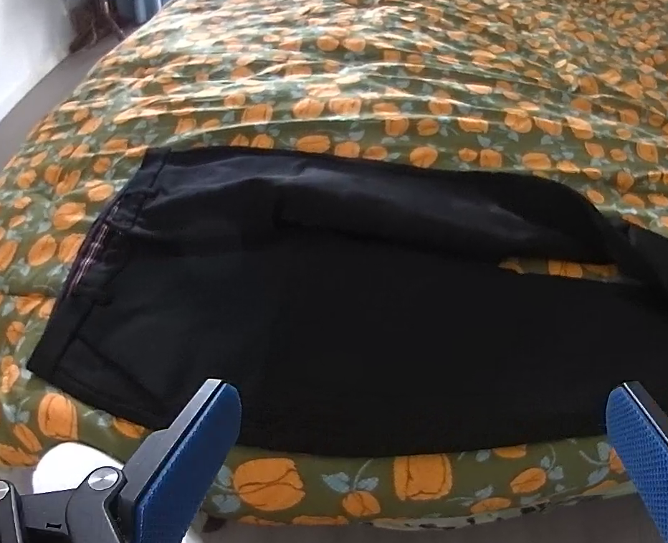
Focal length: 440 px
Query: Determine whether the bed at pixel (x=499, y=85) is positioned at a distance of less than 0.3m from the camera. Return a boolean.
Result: False
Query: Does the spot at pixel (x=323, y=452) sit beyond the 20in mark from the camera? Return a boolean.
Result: False
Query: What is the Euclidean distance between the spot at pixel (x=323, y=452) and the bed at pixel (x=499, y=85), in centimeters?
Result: Around 68.6cm.
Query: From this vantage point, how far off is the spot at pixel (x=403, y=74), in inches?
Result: Around 27.7in.
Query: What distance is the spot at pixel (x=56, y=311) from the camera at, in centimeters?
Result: Around 37.9cm.
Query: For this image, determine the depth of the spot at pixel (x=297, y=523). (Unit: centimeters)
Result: Around 32.3cm.
